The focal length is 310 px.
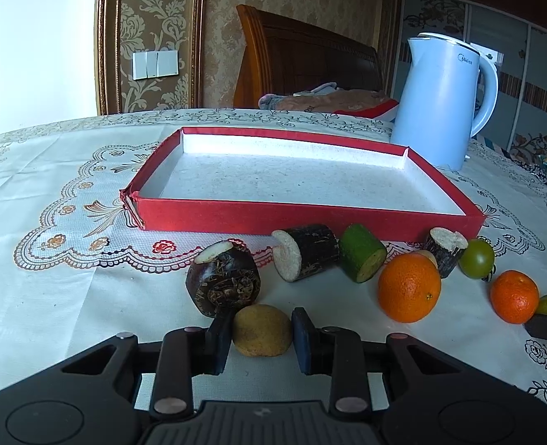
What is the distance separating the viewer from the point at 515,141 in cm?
261.9

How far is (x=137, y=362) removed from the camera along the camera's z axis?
84mm

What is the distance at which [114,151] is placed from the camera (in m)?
0.389

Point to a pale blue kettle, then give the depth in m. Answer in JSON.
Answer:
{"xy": [440, 101], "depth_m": 0.435}

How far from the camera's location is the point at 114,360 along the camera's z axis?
0.236 feet

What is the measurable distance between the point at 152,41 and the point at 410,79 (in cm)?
77.8

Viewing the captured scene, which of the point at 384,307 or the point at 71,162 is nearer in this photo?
the point at 384,307

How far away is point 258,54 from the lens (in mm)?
1132

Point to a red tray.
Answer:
(306, 220)

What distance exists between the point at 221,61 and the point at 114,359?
1290 millimetres

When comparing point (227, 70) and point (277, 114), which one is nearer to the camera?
point (277, 114)

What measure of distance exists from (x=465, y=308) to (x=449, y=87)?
39.7 centimetres

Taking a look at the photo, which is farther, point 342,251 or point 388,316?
point 342,251

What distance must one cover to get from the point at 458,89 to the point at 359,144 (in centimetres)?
22.9

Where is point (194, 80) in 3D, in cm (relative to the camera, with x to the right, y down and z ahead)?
(-28.2, -52.2, 102.1)

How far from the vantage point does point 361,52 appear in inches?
82.87

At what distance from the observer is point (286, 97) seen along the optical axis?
123.4 centimetres

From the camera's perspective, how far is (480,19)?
91.34 inches

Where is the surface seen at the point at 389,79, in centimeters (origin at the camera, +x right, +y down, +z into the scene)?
(131.9, -163.0, 306.3)

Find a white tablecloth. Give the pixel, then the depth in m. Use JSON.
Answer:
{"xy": [17, 230], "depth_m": 0.214}
